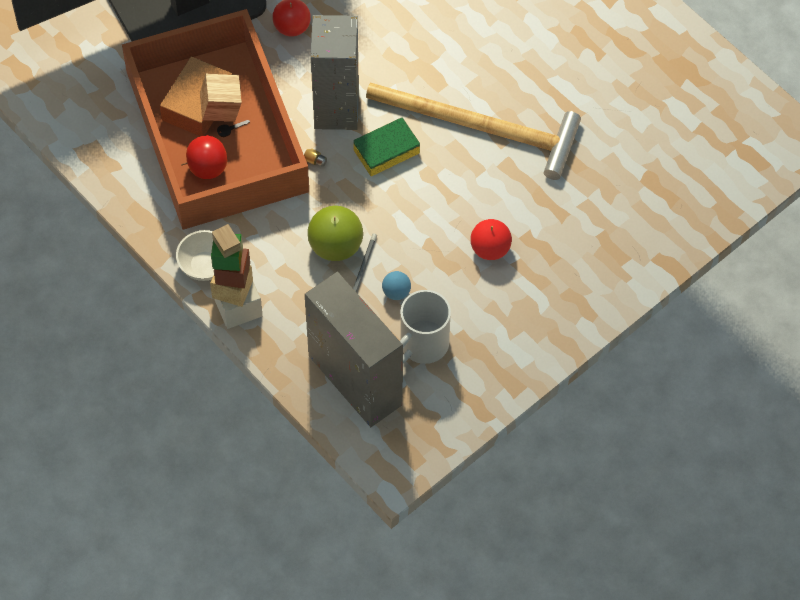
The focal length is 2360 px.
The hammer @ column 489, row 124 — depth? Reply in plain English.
From the lens, the hammer @ column 489, row 124 is about 3.59 meters away.
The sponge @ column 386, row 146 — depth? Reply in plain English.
From the lens, the sponge @ column 386, row 146 is about 3.56 meters away.
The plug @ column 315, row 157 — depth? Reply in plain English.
From the lens, the plug @ column 315, row 157 is about 3.56 meters away.
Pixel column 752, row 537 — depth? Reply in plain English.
From the lens, pixel column 752, row 537 is about 4.29 meters away.
